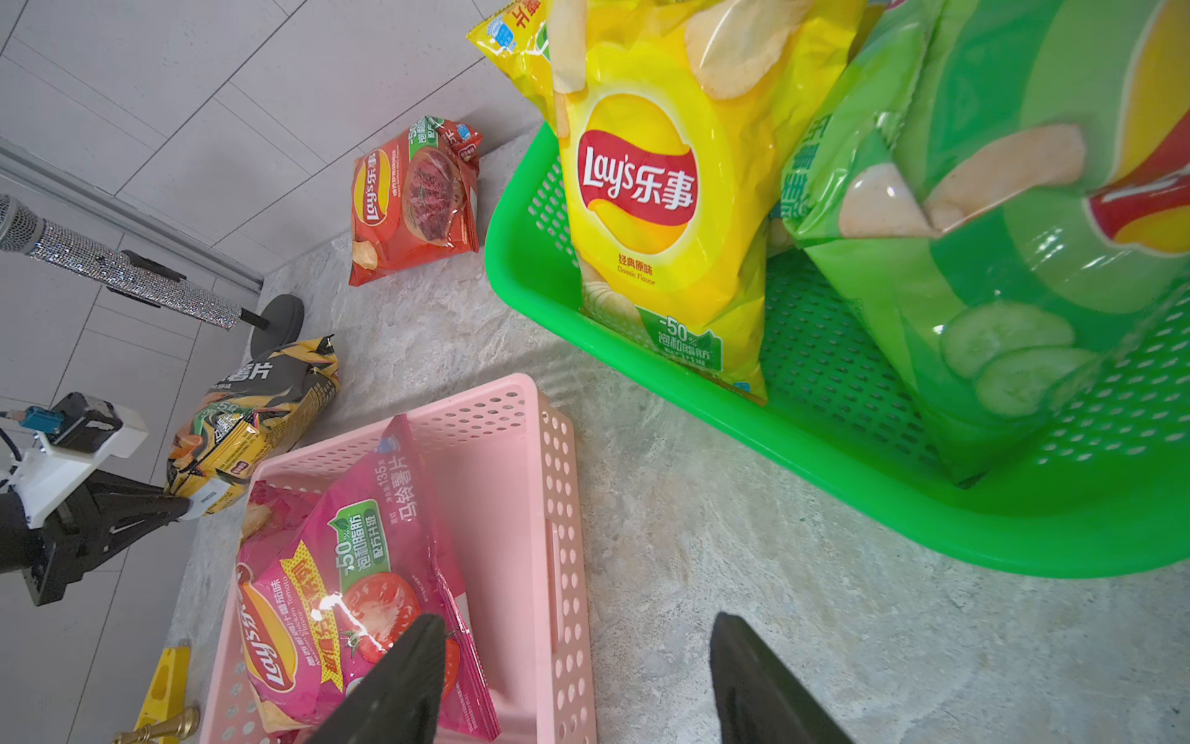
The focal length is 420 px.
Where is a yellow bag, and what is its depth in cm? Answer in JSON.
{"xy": [691, 86], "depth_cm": 17.0}
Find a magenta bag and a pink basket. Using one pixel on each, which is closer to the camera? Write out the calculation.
Magenta bag: pixel (344, 571), depth ~ 28.9 cm
Pink basket: pixel (493, 438), depth ~ 36.9 cm
Depths: 28.9 < 36.9
Closer: magenta bag
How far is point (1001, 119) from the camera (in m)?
0.125
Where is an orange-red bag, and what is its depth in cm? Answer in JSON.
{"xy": [415, 177], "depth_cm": 43.8}
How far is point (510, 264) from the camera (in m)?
0.311
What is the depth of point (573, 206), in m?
0.260
